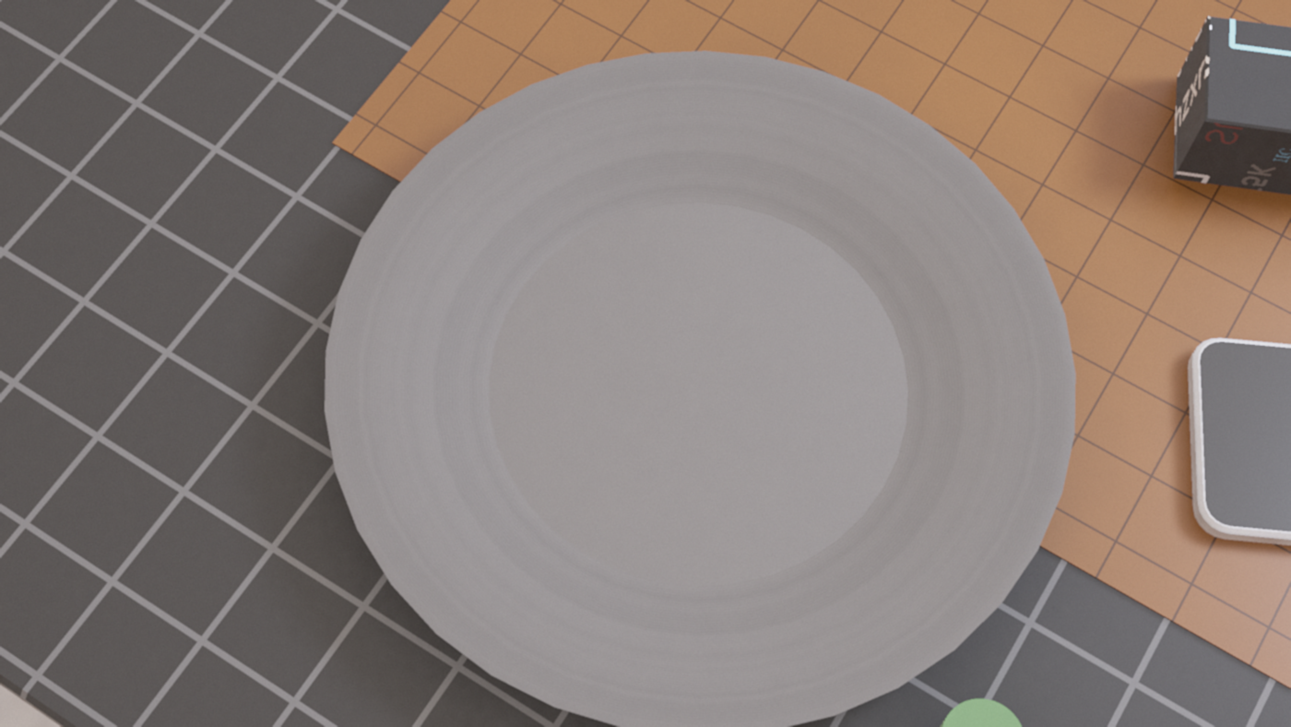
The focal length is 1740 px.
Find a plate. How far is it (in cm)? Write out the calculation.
Position in the image: (700, 392)
Opposite edges: (325, 388), (1074, 388)
Size in the image = 1074 - 325 = 749 px
Physical size: about 23.8 cm
Depth = focal length * physical size / size in the image = 1740 * 23.8 / 749 = 55.3 cm
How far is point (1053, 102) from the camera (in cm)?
62.5
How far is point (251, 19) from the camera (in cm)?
63.8
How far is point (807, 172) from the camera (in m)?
0.600
